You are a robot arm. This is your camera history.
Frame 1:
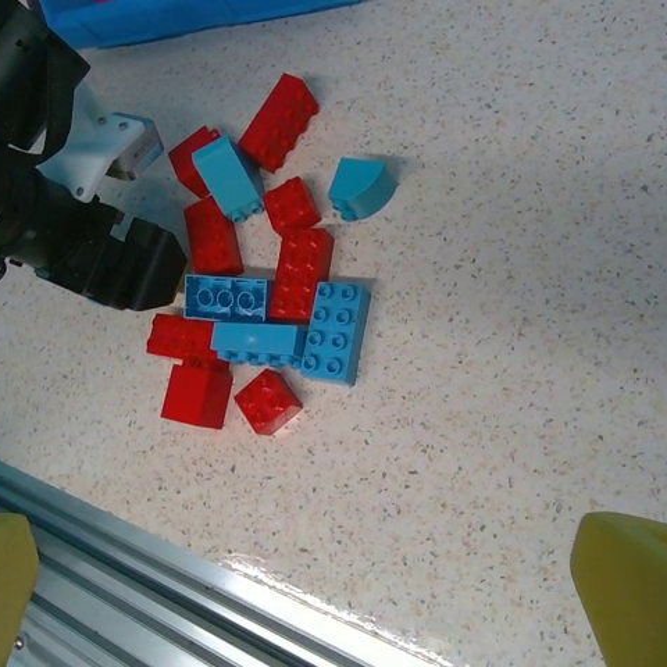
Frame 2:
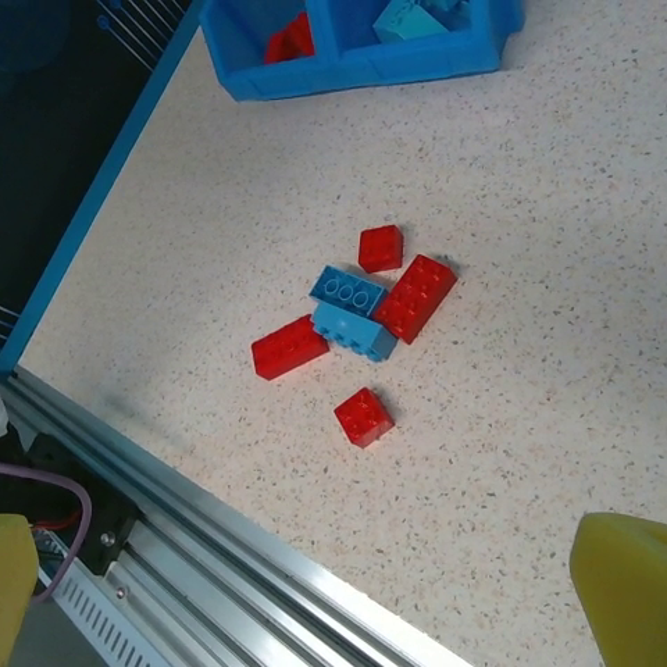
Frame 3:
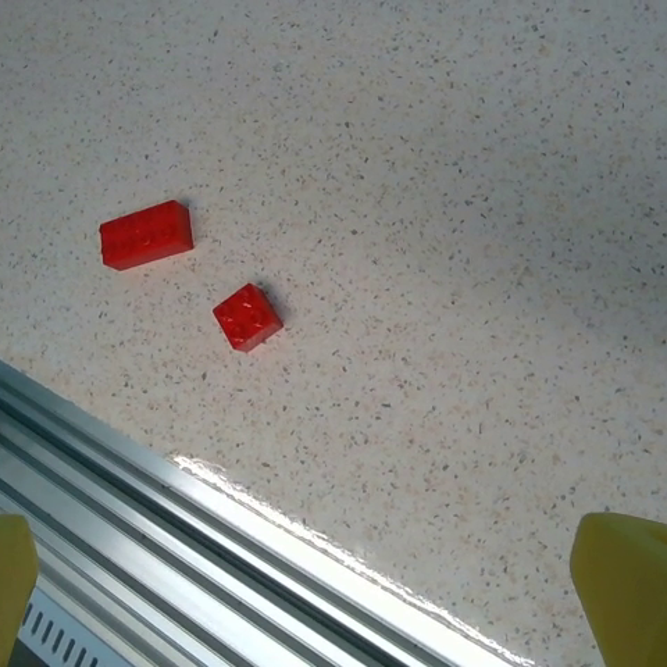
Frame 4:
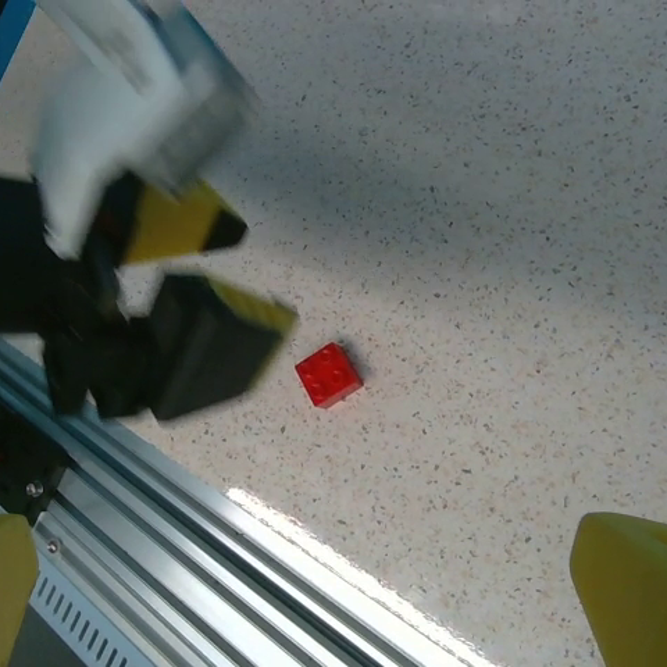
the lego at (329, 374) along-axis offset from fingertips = 24 cm
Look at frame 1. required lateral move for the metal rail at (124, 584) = left
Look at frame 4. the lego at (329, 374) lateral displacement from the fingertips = right: 2 cm
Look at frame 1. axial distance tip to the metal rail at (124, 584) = 21 cm
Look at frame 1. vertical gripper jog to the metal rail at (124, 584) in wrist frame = down: 26 cm
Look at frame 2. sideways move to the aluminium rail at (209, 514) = left: 8 cm
